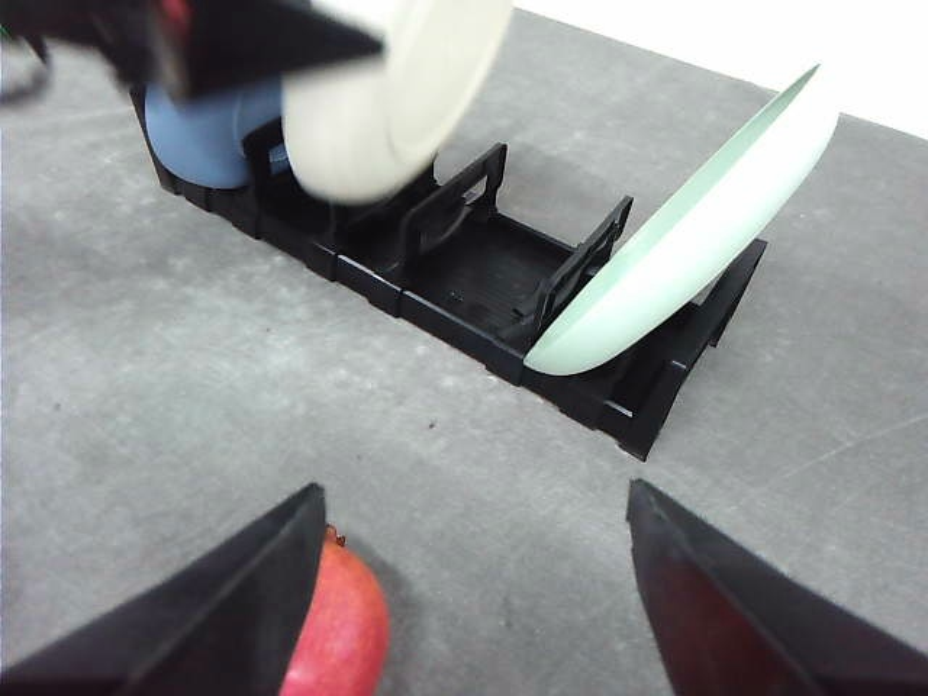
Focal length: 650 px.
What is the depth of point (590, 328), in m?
0.273
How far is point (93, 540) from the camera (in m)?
0.312
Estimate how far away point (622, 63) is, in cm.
67.7
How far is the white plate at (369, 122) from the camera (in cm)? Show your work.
Actual span ≈ 9.0 cm
Opposite edges: (283, 102), (470, 102)
Apparent span = 470 - 283 = 187 px
Depth = focal length * actual span / apparent span = 650 * 9.0 / 187 = 31.3 cm
